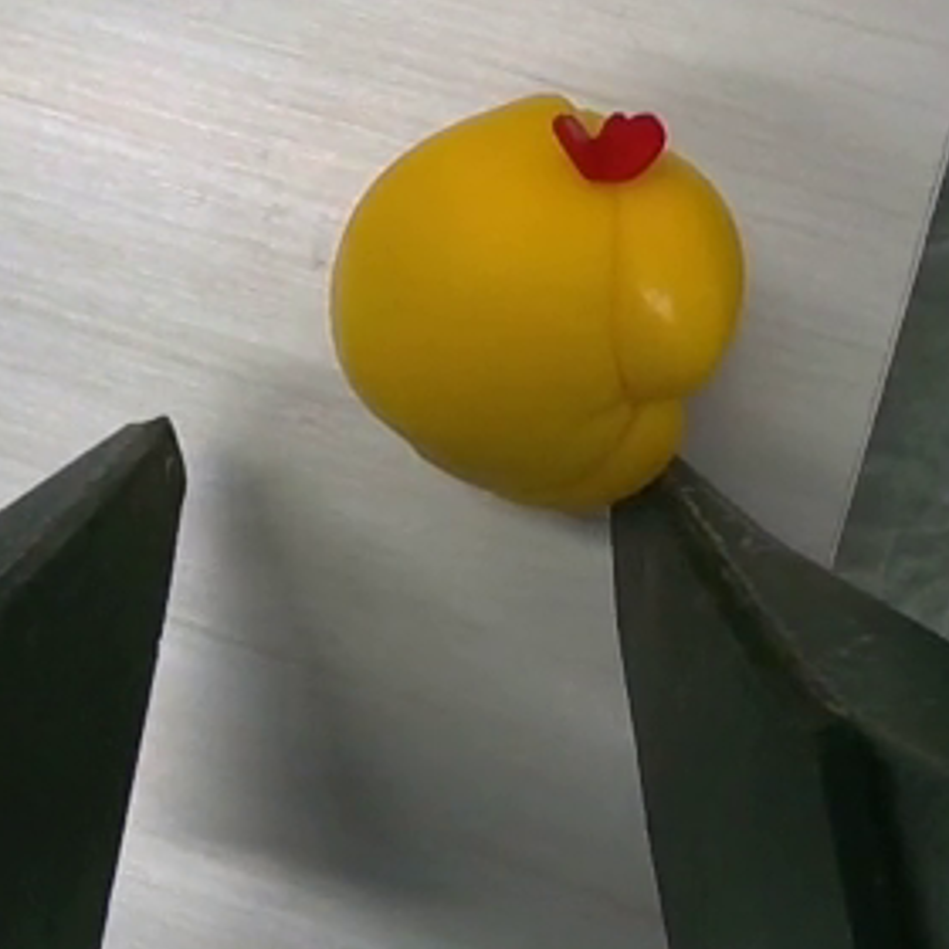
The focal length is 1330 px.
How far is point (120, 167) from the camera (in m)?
0.170
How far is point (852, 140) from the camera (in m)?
0.160
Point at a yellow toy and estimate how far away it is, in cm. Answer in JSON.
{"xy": [537, 279], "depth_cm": 11.0}
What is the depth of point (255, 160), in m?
0.168
